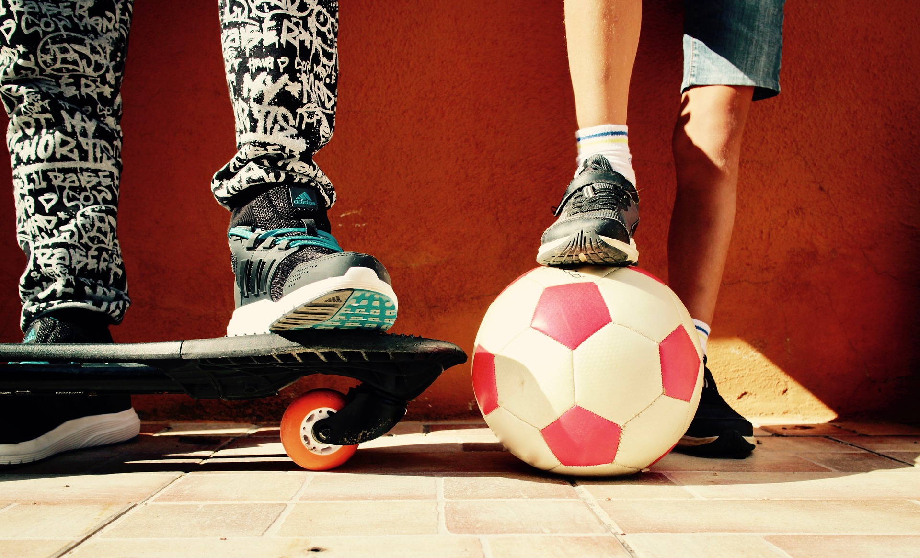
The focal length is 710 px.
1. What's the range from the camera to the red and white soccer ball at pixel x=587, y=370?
64.4 centimetres.
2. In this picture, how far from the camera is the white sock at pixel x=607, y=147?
74.9 centimetres.
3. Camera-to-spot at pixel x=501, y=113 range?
102.5 centimetres.
